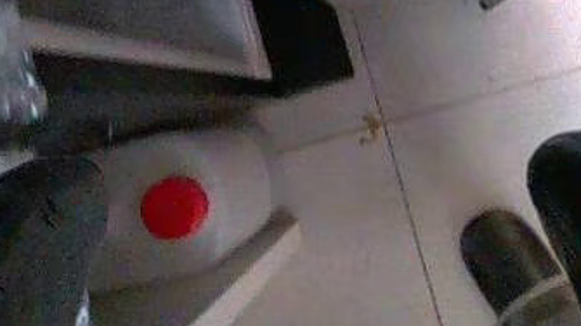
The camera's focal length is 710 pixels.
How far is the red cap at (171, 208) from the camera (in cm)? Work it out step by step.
Physical size ≈ 4.8 cm
Edges: (141, 208), (208, 208)
Size in pixels = 208 - 141 = 67 px
Depth = focal length * physical size / size in pixels = 710 * 4.8 / 67 = 50.9 cm
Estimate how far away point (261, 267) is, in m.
0.549
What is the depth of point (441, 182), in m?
0.675
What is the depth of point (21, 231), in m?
0.075
